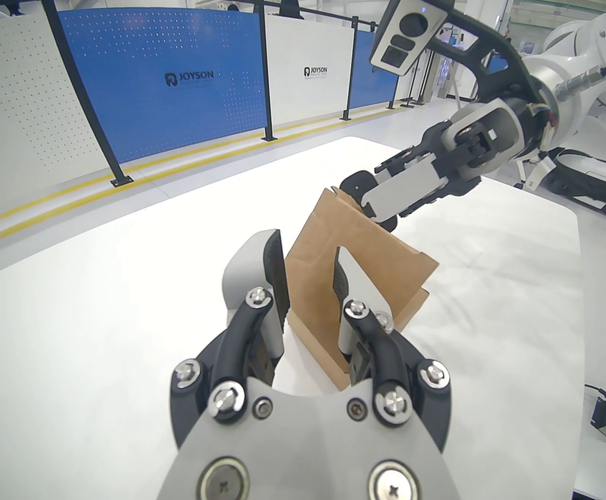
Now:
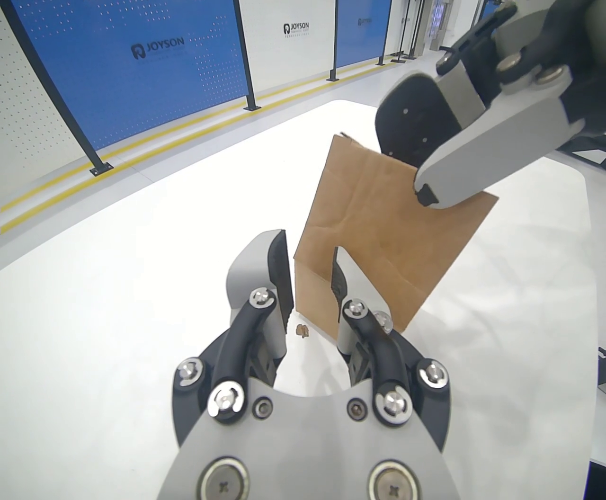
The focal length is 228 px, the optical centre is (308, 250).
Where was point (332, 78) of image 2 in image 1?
[345, 118]
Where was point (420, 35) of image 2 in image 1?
[428, 84]
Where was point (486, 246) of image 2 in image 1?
[482, 269]
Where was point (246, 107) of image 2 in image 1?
[264, 137]
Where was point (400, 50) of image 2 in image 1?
[409, 96]
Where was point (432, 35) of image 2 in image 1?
[440, 84]
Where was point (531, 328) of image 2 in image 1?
[522, 343]
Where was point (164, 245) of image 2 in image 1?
[189, 245]
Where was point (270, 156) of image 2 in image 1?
[288, 178]
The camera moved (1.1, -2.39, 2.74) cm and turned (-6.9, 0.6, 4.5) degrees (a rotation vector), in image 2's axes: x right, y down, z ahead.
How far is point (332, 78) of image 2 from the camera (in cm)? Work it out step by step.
Same point in image 1: (345, 118)
Lens distortion: small
With the camera's turn undone = (345, 118) rotated by (6.9, -0.6, -4.5) degrees = (333, 76)
Shift in y = 76 - 78 = -2 px, too small to triangulate
Depth ~ 299.5 cm
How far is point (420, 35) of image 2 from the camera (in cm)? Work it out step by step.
Same point in image 1: (428, 84)
Lens distortion: too large to triangulate
Depth ~ 406.8 cm
